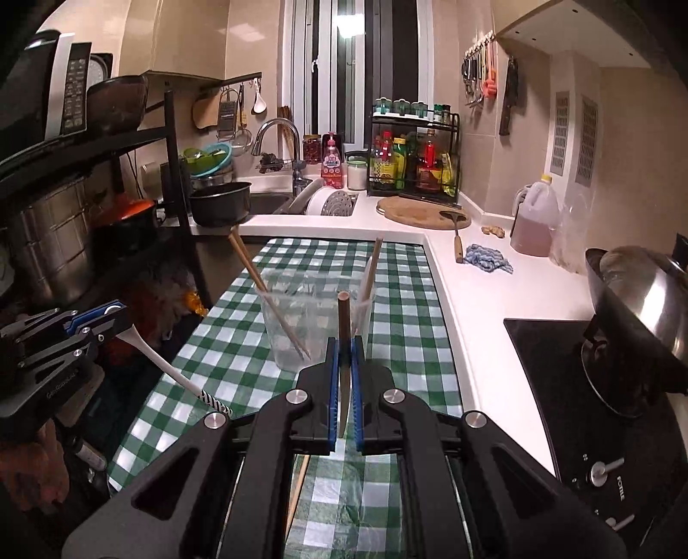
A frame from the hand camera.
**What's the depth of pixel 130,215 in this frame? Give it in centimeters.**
58.1 cm.

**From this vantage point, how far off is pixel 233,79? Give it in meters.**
1.002 m.

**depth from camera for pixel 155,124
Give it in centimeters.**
83.4 cm.

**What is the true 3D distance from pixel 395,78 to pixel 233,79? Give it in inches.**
33.5 in.

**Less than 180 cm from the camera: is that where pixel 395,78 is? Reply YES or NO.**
YES.

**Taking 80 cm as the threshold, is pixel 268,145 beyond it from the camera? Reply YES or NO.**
YES.

